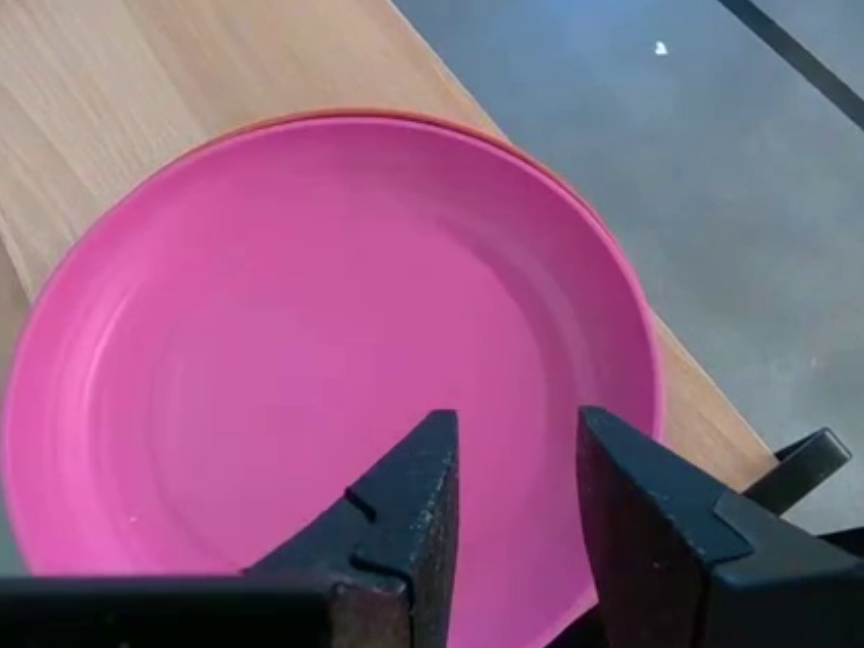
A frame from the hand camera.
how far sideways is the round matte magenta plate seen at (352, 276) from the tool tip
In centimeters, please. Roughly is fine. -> Maybe 5 cm to the left.
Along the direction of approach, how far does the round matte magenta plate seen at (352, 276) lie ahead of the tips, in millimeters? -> Around 134 mm to go.
